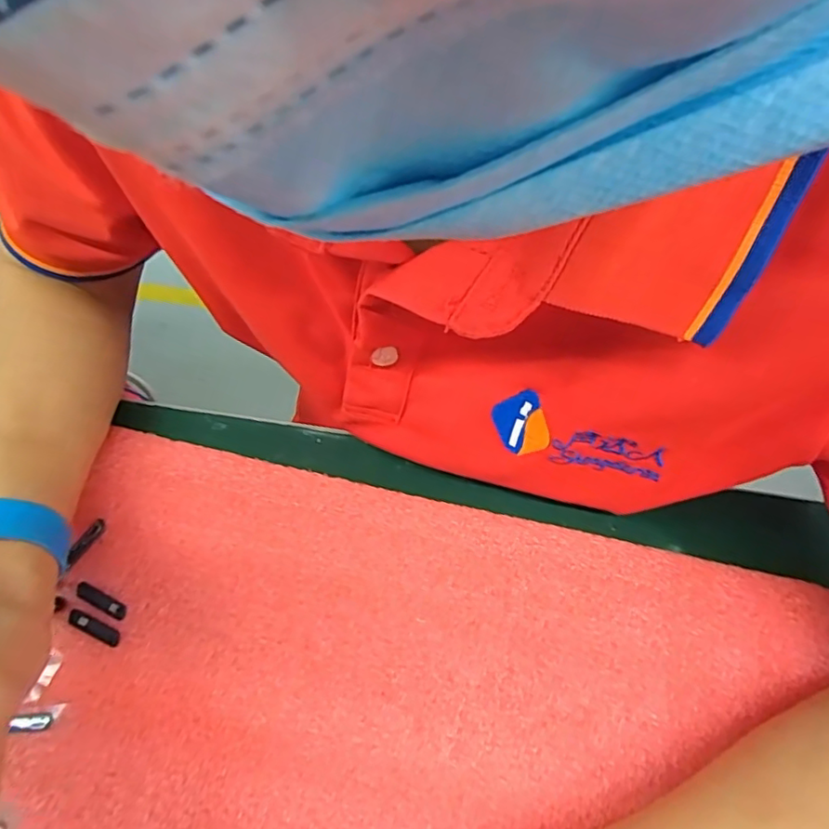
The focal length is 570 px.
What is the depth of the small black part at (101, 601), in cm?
25.8
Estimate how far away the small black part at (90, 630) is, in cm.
25.3
